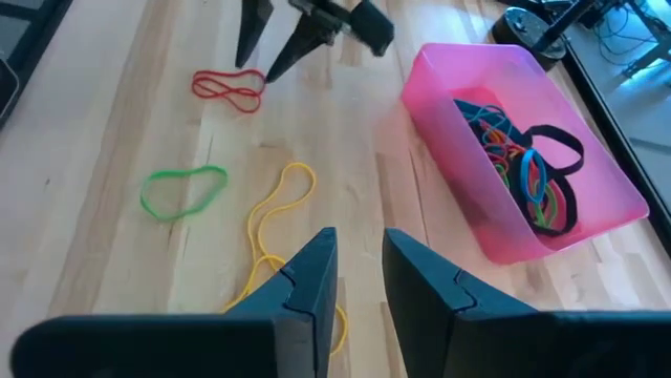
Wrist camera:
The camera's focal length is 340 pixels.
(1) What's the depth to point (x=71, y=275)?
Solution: 9.1 inches.
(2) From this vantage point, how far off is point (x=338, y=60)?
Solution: 16.7 inches.
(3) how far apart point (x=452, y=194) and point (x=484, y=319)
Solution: 13.2 inches.
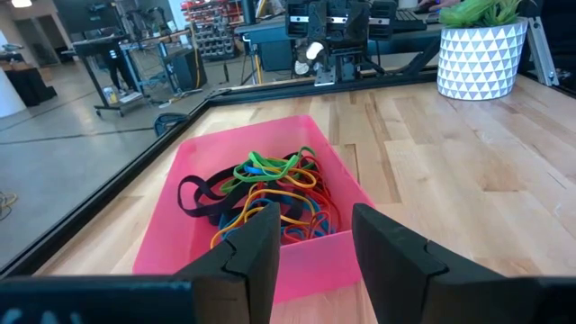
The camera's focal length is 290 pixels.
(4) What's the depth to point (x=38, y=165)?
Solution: 92.6 inches.
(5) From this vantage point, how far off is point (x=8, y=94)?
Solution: 140.0 inches.
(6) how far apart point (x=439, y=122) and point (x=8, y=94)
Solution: 192.4 inches.
